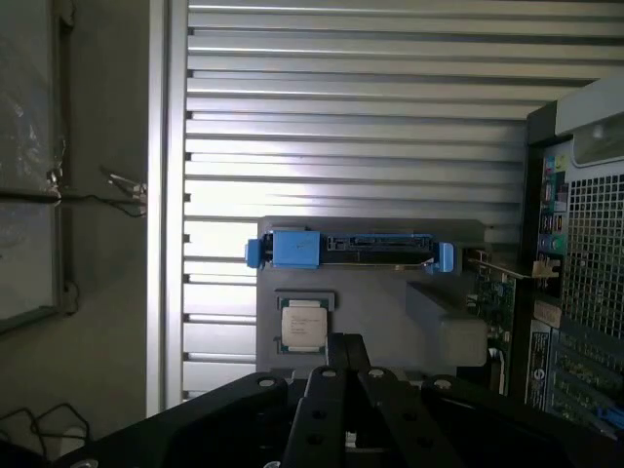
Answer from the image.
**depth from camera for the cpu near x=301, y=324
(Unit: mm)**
361 mm

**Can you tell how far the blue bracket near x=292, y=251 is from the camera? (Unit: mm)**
216 mm

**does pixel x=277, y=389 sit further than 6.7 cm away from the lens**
yes

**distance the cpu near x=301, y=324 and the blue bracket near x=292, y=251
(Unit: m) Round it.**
0.16 m

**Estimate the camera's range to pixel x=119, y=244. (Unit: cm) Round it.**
122 cm

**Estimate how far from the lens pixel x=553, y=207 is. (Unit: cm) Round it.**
33 cm

